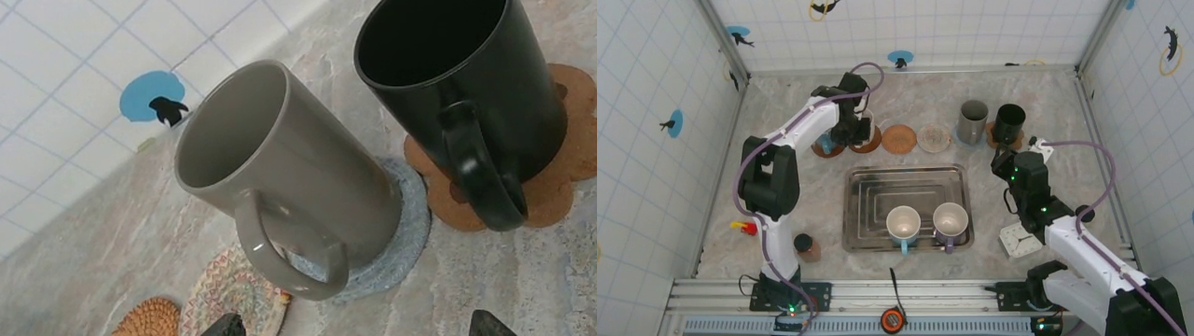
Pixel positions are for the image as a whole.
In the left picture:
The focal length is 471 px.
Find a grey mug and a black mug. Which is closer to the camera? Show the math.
Grey mug: at (287, 172), depth: about 22.1 cm
Black mug: at (468, 70), depth: about 19.1 cm
Depths: 19.1 < 22.1
Closer: black mug
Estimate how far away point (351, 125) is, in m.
0.373
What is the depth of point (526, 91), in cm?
21.5
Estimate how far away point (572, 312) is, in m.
0.214
